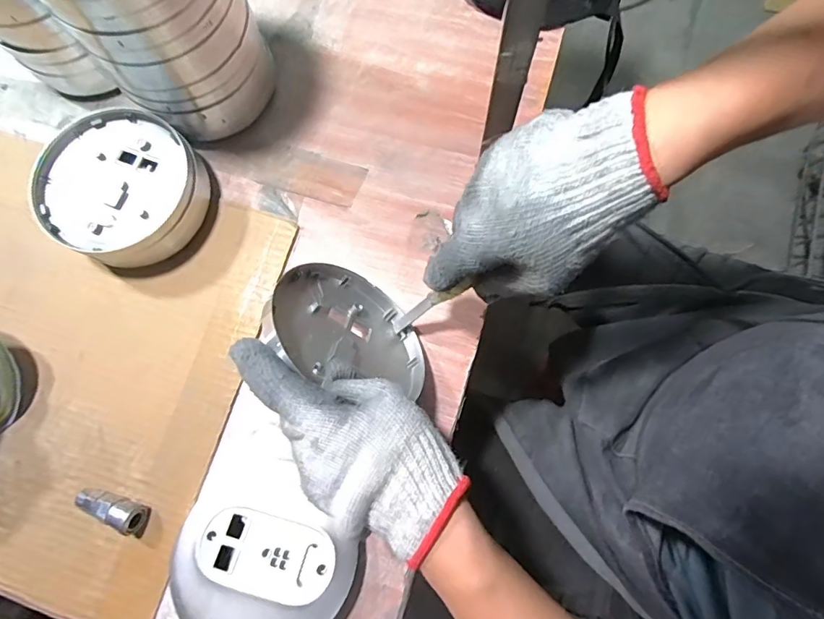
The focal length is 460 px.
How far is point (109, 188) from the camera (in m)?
0.413
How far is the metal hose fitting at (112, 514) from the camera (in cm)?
38.9
